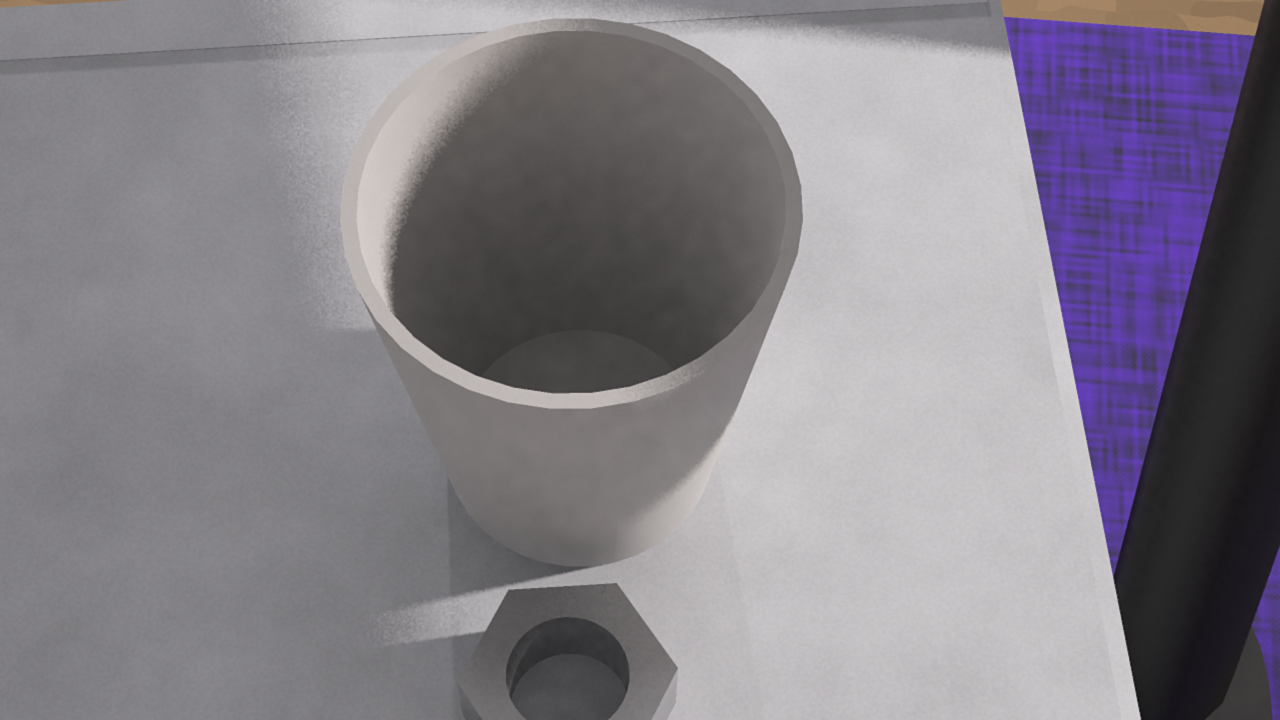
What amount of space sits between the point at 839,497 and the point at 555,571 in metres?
0.064

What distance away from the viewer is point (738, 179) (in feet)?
1.435

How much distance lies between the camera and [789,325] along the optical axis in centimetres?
51.3

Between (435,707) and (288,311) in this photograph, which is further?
(288,311)

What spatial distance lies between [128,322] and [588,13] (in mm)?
136

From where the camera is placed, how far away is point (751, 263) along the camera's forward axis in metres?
0.442

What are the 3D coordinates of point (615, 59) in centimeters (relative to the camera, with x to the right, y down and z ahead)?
(-0.5, -5.8, 43.6)

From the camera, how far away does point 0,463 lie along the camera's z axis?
1.622ft

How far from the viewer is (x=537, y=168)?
0.461 m

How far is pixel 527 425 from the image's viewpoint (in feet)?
1.318

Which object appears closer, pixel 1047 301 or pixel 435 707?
pixel 435 707

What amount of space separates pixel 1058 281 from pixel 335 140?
63.8 centimetres

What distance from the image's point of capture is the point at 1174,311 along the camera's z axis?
3.616ft

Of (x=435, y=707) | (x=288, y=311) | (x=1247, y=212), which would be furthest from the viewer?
(x=1247, y=212)

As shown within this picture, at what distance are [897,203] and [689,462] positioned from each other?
114mm

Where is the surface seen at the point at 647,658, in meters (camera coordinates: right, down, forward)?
(0.002, 0.060, 0.452)

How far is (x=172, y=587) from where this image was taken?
1.577 ft

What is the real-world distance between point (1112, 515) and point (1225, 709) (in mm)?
281

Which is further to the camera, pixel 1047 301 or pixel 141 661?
pixel 1047 301

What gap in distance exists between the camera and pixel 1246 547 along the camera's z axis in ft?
2.265

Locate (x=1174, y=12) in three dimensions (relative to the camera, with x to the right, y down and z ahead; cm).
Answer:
(52.2, -34.0, 219.3)

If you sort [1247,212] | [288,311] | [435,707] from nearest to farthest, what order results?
1. [435,707]
2. [288,311]
3. [1247,212]

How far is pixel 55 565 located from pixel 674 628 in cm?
13.4
